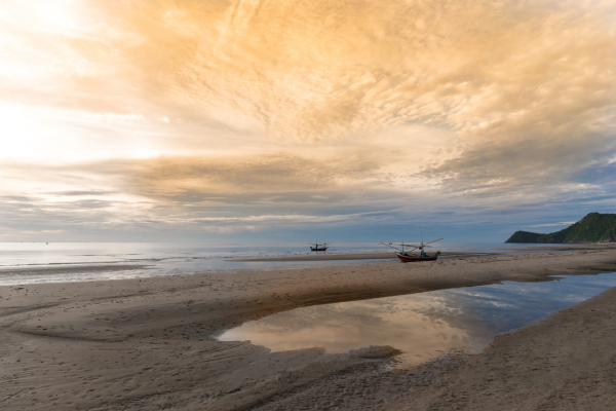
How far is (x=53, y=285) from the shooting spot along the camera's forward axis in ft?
90.4

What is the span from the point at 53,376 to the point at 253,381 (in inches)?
248

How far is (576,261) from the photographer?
4803cm

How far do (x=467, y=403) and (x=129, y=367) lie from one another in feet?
33.7

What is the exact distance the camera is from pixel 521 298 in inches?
850

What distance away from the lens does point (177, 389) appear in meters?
8.08

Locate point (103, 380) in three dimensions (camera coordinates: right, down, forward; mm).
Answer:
(-6232, 5326, 8617)

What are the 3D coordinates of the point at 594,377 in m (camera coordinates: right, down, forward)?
(7.96, 4.77, 7.86)

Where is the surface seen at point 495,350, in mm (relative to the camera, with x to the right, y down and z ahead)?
(7220, 5598, 10914)

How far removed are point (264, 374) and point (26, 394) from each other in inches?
258

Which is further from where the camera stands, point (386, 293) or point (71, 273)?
point (71, 273)

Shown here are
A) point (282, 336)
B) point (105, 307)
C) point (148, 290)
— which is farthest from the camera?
point (148, 290)

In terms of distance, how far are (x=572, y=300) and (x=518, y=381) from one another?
18050 mm

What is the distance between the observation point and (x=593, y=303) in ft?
60.0

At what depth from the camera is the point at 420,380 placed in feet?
27.9

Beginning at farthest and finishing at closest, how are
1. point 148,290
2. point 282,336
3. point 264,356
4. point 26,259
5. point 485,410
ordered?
point 26,259 → point 148,290 → point 282,336 → point 264,356 → point 485,410

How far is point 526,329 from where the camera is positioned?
13.7 meters

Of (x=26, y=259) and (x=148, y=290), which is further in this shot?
(x=26, y=259)

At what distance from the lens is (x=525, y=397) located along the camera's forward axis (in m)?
7.02

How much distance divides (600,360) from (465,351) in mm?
3837

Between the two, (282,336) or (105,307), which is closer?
(282,336)

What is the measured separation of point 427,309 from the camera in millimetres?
18641

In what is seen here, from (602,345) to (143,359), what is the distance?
16.7 m
